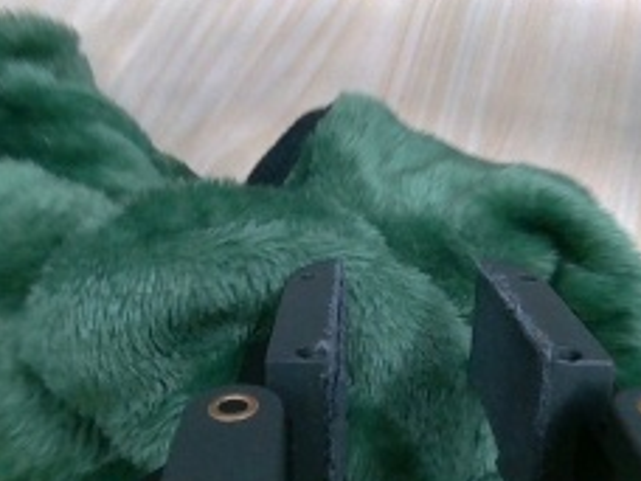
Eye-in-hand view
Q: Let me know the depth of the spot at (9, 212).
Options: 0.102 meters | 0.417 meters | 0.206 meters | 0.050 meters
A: 0.102 meters
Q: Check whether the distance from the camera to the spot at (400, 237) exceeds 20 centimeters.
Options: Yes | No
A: No
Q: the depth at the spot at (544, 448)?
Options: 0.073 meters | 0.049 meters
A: 0.073 meters
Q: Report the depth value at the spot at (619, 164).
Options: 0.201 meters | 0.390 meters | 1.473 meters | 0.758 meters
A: 0.201 meters
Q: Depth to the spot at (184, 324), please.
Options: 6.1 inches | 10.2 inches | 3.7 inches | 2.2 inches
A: 3.7 inches
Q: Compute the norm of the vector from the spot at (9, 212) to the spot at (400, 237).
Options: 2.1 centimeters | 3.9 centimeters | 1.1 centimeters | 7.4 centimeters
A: 7.4 centimeters
